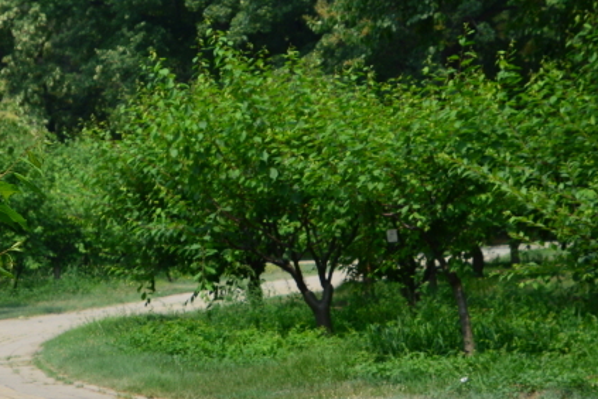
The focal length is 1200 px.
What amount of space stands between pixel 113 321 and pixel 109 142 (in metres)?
3.33

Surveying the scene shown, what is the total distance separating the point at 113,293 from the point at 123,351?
1246cm

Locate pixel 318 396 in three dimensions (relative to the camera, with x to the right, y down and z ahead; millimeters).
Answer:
(199, 2095, 12963)

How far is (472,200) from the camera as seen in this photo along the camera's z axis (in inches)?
589

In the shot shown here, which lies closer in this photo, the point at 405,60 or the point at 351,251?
the point at 351,251

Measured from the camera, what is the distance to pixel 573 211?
13.1m

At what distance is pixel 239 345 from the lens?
656 inches

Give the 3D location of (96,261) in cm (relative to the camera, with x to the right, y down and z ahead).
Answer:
(-559, 171, 3305)

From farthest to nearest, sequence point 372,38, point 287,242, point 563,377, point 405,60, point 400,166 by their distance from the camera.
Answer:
point 405,60 → point 372,38 → point 287,242 → point 400,166 → point 563,377

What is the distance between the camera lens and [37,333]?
70.4 feet

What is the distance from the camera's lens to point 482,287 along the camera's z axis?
20.7 metres

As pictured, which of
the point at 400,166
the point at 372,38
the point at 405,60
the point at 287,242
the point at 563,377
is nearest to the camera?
the point at 563,377

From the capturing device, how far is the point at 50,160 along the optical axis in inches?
1280

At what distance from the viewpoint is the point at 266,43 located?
45727mm

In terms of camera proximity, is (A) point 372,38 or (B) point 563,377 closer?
(B) point 563,377

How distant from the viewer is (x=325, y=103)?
1711cm

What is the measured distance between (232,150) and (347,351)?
11.8 feet

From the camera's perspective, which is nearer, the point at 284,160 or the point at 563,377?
the point at 563,377

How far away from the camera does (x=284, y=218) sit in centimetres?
1773

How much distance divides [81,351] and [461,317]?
230 inches

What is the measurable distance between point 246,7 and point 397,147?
27.3 metres

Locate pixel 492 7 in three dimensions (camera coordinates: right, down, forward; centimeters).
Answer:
(595, -595, 3821)

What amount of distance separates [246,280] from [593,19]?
24.3 ft
